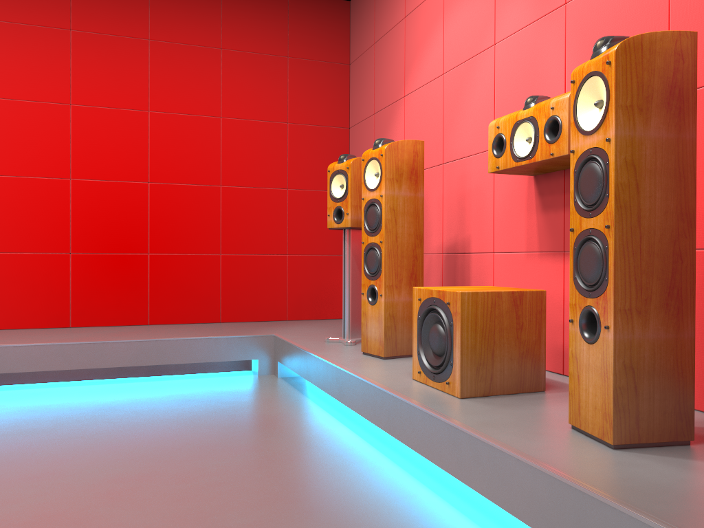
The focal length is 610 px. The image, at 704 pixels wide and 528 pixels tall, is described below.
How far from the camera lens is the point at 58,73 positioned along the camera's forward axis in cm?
407

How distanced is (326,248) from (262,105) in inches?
46.2

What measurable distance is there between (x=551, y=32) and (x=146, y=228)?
9.64 feet

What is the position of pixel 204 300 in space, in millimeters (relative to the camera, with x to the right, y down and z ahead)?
(-1067, 266, 4412)

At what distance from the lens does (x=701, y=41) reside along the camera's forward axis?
188 cm

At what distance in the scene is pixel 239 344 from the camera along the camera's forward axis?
3.70 meters

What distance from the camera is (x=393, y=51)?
13.2 ft

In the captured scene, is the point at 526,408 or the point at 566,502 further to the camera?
the point at 526,408

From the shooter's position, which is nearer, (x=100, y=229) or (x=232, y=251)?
(x=100, y=229)

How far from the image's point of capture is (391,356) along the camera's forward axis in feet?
9.37

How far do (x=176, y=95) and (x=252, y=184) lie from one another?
819 millimetres

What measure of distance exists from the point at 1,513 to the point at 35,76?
3205 millimetres

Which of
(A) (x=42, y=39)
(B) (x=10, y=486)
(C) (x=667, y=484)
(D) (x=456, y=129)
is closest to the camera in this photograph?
(C) (x=667, y=484)

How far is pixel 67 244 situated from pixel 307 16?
2.43 m

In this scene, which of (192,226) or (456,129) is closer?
(456,129)

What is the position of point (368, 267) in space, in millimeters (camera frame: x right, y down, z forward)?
(81, 15, 2935)

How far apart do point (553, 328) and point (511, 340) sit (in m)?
0.50

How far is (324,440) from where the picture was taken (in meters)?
2.41

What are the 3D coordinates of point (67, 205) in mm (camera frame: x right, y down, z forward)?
(-1911, -394, 4089)

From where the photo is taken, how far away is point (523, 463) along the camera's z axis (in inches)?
56.2

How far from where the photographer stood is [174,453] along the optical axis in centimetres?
224

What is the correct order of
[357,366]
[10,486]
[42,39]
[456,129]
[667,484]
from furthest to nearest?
1. [42,39]
2. [456,129]
3. [357,366]
4. [10,486]
5. [667,484]

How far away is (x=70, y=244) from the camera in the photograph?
4.10 m
